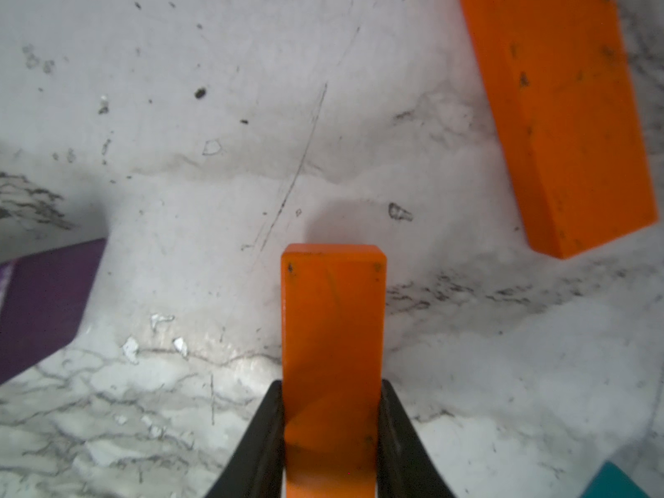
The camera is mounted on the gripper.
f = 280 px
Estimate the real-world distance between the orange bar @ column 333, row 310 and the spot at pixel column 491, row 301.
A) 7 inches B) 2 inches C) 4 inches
B
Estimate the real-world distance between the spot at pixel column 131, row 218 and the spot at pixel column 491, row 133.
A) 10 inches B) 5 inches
B
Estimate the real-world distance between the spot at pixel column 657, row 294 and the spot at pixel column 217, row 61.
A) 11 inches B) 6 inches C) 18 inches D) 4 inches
B
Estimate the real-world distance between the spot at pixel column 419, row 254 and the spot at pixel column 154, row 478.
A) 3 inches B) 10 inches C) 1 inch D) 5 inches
D
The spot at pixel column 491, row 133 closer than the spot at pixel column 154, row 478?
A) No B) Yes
B
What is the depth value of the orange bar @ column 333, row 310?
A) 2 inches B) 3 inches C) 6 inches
B
